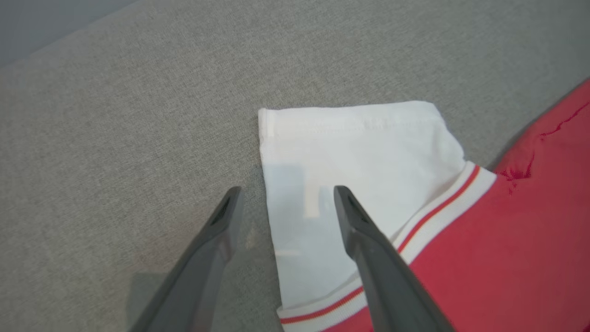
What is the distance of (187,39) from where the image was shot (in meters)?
0.16

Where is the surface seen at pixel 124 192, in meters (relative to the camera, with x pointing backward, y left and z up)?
(-0.131, 0.102, -0.009)

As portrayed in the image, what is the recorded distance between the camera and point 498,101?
172mm

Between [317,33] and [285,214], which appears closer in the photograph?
[285,214]

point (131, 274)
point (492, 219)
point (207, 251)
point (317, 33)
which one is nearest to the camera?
point (207, 251)

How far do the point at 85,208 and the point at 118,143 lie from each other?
0.04 m

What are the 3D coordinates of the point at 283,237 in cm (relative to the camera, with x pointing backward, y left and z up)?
(-13.7, 0.7, -3.7)

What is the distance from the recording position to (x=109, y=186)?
0.13 meters

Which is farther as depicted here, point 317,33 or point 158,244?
point 317,33

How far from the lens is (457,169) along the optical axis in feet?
0.49

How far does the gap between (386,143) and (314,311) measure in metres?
0.11

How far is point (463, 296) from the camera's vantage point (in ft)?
0.45

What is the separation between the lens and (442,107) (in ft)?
0.55

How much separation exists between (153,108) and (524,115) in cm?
27.4

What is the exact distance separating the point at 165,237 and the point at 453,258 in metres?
0.18

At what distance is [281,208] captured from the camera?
138 millimetres

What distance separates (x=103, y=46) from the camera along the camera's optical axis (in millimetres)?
151

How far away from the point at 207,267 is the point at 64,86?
17.0 cm

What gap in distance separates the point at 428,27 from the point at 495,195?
142mm

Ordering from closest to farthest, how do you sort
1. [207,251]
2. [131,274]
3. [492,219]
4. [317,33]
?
[207,251], [131,274], [492,219], [317,33]

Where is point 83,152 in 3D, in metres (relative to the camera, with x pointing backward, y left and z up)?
(-0.134, 0.131, 0.015)

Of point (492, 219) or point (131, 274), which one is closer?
point (131, 274)

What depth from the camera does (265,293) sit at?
5.18 inches
